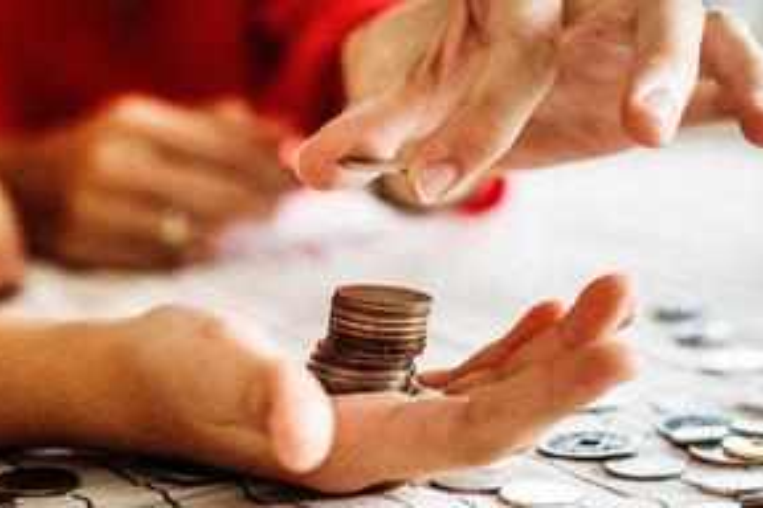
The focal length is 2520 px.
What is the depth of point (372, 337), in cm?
59.5
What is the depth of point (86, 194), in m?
0.899
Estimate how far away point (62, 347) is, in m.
0.617
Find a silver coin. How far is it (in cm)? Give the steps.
Position in the image: (589, 445)
Opposite edges: (539, 445), (639, 443)
Size in pixels = √((639 - 539)² + (445 - 443)²) = 100 px
Real size ≈ 2.5 cm
Distance = focal length · real size / size in pixels = 2520 · 2.5 / 100 = 63.0 cm
